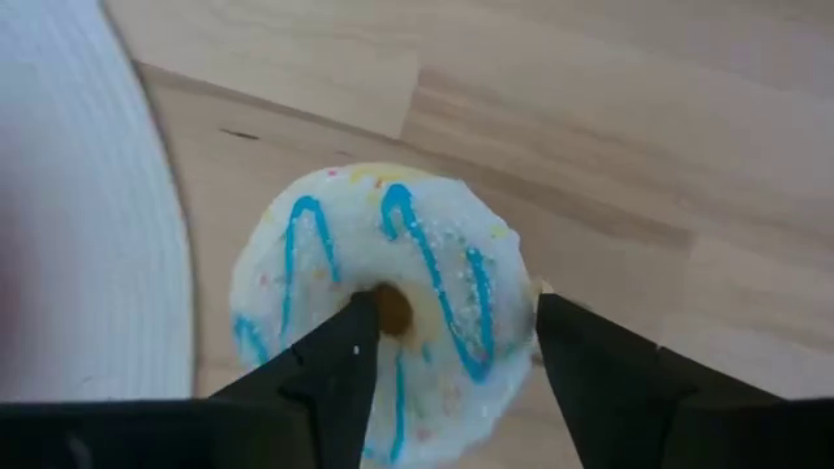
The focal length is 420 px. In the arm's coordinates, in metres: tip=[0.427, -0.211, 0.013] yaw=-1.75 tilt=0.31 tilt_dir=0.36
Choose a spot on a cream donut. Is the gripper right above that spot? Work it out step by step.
Cream donut: at (385, 293)
Going straight down, the gripper lands at: (459, 308)
Offset right in the image ~ -0.016 m
Offset up in the image ~ 0.006 m
Image right, in the arm's axes = (cos(yaw), sin(yaw)) = (cos(-1.75), sin(-1.75)) = (-0.178, -0.984)
Image up, in the arm's axes = (-sin(yaw), cos(yaw)) = (0.984, -0.178)
Move = offset right * image right + offset up * image up = -0.016 * (-0.178, -0.984) + 0.006 * (0.984, -0.178) = (0.009, 0.015) m
Target = tip + move = (0.427, -0.211) + (0.009, 0.015) = (0.436, -0.196) m
Distance to move = sqrt(0.009**2 + 0.015**2) = 0.017 m
Lined up (within 0.02 m)? 0.017 < 0.02, so yes
